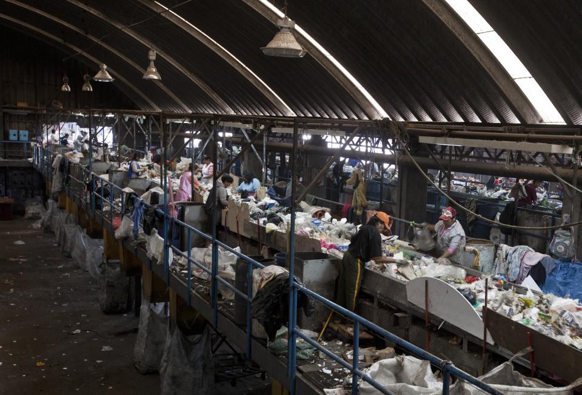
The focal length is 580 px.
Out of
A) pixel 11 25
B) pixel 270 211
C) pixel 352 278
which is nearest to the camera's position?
pixel 352 278

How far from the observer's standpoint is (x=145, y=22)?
69.9ft

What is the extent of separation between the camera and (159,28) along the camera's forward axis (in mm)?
21484

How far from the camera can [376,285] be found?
745 cm

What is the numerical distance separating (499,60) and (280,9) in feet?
17.0

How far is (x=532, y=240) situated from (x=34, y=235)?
63.1 ft

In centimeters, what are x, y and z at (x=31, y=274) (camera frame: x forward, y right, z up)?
(1852, -826, -244)

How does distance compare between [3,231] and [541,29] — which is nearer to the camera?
[541,29]

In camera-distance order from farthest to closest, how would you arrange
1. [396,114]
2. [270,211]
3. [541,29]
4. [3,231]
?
1. [3,231]
2. [396,114]
3. [270,211]
4. [541,29]

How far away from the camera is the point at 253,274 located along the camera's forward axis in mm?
6969

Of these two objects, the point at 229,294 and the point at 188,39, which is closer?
the point at 229,294

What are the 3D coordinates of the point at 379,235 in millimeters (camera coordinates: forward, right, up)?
(7430, 1133, -483)

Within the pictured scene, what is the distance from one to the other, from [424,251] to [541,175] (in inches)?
150

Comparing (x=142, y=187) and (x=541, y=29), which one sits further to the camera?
(x=142, y=187)

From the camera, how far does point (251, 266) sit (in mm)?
6727

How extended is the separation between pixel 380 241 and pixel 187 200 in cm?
672

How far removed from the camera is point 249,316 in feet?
22.1

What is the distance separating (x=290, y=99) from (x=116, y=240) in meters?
8.72

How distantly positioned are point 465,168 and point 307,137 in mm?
7687

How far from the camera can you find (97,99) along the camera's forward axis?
36094 millimetres

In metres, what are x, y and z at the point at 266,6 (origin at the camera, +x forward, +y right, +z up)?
(15.46, -0.65, 5.08)

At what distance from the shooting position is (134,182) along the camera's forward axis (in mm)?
16219

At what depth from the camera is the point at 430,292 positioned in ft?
21.3
